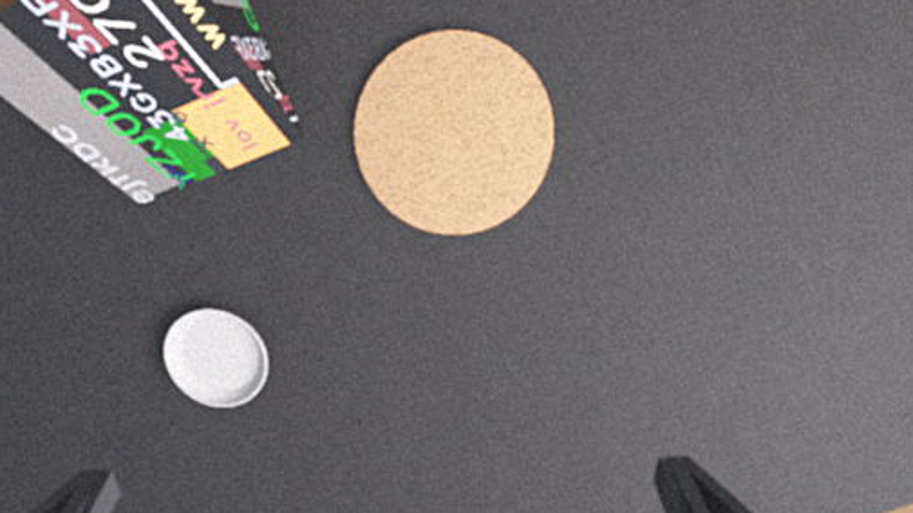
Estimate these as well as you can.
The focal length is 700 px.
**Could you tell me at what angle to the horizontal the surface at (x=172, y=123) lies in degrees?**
44

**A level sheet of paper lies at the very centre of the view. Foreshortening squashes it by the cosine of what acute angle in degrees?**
16

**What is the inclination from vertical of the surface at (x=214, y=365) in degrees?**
90

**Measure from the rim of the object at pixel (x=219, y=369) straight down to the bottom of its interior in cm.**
0.7

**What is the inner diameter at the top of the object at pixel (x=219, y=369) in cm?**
5.9

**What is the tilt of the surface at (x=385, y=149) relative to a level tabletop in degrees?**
0

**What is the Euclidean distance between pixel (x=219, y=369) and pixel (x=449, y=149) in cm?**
18.9

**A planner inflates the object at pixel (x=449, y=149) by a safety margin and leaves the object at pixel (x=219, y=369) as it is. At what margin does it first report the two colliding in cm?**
10.6

